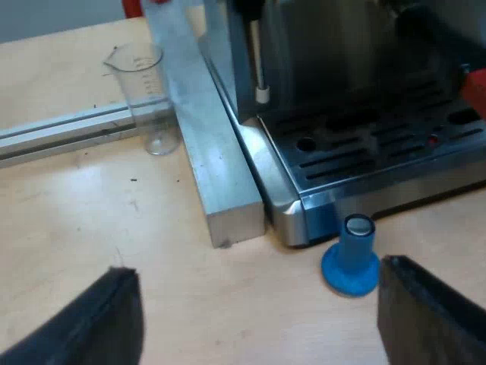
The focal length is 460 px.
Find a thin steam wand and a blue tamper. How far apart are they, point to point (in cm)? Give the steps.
Thin steam wand: at (259, 61), depth: about 41.5 cm
Blue tamper: at (351, 259), depth: about 36.8 cm
Offset across the image: about 18.6 cm
Depth offset = 41.5 - 36.8 = 4.7 cm
Straight-line distance = sqrt(offset across the image^2 + depth offset^2) = sqrt(18.6^2 + 4.7^2) = 19.2 cm
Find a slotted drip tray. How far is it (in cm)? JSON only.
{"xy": [364, 155], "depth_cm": 41.9}
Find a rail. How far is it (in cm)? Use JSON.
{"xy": [61, 130], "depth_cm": 51.8}
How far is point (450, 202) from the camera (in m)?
0.45
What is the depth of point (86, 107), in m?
0.59
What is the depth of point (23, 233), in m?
0.46
